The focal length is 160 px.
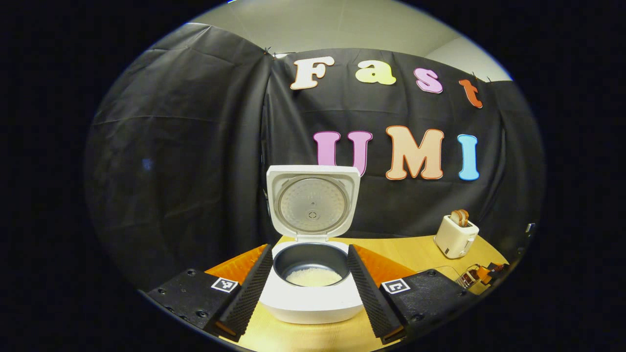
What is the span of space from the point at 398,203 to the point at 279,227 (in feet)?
1.940

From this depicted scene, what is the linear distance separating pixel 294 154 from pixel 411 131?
1.992 feet

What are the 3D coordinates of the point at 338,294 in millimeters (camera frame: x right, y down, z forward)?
(45, 234, 207)

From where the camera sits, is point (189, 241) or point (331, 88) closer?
point (189, 241)

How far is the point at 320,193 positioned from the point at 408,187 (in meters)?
0.538

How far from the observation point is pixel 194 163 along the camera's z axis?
0.461m

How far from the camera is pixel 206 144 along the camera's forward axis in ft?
1.635

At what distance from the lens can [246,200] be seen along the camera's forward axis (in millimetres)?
723

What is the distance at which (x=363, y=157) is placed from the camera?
712mm

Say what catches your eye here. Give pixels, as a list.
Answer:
- rice cooker (313,288)

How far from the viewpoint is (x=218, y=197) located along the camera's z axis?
589 millimetres

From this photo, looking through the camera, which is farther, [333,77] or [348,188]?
[333,77]

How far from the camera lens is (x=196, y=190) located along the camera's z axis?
479 millimetres

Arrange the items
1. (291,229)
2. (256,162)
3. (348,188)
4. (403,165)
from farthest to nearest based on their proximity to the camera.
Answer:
(256,162), (403,165), (291,229), (348,188)

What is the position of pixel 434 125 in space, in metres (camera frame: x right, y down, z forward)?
(0.604, -0.307, 0.567)

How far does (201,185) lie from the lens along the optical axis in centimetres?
50.1

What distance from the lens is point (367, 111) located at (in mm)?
661

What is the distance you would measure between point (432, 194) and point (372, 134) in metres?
0.467
